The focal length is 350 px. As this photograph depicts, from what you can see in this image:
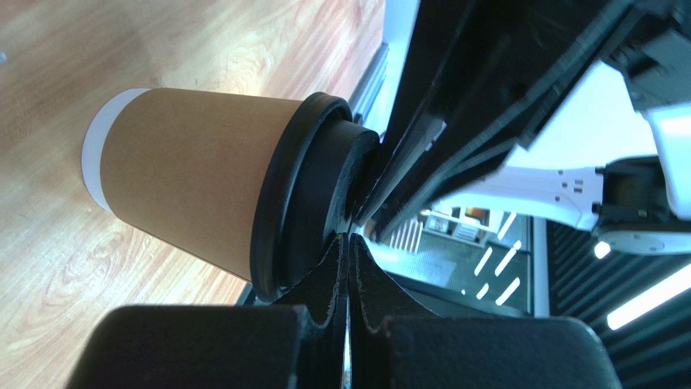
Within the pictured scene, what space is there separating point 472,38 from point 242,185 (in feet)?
0.319

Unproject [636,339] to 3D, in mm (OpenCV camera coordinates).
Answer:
(2112, 1046, 2562)

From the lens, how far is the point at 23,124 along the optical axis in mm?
115

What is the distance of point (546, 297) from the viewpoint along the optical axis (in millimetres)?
4050

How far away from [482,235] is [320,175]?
182.55 inches

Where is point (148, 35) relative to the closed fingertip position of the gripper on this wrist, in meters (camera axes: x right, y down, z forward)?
(-0.088, -0.090, 0.004)

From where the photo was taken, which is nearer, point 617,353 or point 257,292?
point 257,292

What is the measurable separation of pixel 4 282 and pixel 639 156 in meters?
0.536

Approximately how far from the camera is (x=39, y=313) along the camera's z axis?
5.43 inches

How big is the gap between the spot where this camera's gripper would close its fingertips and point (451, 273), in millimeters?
4358

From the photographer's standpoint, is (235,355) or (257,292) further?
(257,292)

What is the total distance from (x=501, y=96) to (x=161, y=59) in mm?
151

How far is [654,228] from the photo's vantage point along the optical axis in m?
0.359

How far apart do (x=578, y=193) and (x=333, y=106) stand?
39.2cm

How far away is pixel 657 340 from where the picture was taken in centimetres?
239.4

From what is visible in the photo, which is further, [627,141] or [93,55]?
[627,141]

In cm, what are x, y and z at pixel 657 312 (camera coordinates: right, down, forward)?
(219.1, 81.8, 247.6)

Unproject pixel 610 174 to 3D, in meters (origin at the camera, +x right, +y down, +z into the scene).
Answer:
(0.302, -0.027, 0.403)

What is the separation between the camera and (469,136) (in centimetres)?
13.2

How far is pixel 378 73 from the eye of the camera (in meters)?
0.656

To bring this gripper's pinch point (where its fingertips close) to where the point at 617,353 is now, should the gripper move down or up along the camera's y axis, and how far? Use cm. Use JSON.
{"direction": "down", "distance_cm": 117.5}

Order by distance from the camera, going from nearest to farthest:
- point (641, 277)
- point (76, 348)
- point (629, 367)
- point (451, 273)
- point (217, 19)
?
point (76, 348) → point (217, 19) → point (629, 367) → point (641, 277) → point (451, 273)

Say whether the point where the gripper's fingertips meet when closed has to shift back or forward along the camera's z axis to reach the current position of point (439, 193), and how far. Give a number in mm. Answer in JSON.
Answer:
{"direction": "forward", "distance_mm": 21}

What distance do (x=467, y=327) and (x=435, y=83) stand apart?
113 millimetres

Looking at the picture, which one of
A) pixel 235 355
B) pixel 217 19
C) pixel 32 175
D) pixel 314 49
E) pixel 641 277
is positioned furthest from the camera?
pixel 641 277

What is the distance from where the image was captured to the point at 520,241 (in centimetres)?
440.6

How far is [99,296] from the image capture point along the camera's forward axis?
0.164 meters
